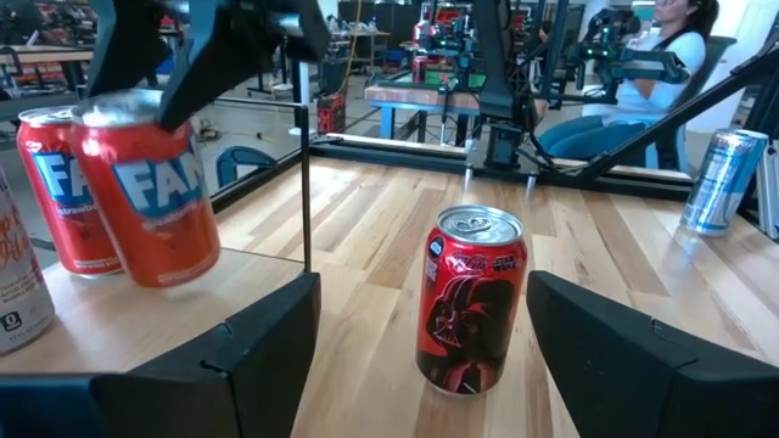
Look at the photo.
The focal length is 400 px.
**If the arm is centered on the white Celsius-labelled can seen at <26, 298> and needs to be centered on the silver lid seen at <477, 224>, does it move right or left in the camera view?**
right

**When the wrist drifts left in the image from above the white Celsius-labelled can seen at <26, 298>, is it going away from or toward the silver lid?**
away from

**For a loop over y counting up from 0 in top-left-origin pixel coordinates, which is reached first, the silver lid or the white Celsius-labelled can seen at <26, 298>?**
the silver lid

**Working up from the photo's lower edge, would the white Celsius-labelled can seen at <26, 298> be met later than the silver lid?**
no

